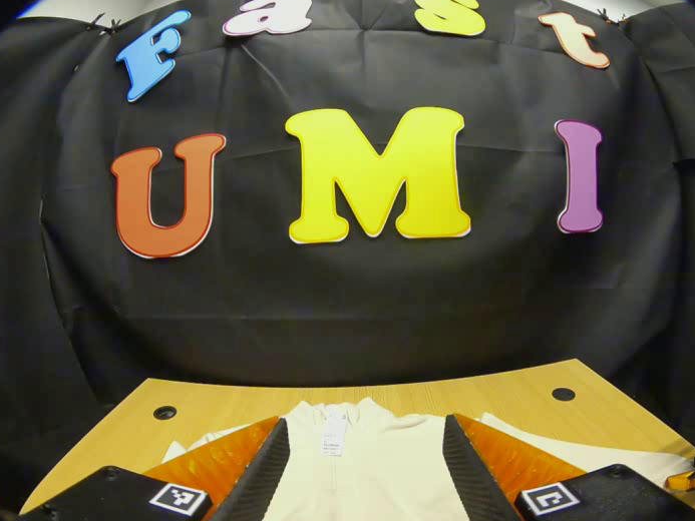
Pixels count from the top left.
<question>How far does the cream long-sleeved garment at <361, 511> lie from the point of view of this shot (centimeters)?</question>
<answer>26.2 centimeters</answer>
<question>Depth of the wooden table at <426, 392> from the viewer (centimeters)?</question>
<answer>57.7 centimeters</answer>
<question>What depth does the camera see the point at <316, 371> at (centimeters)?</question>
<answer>64.2 centimeters</answer>
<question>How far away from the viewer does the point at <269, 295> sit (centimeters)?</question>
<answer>62.3 centimeters</answer>
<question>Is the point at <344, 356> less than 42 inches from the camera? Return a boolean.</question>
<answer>true</answer>
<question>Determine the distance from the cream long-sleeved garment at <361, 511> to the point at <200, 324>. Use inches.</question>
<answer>20.7 inches</answer>
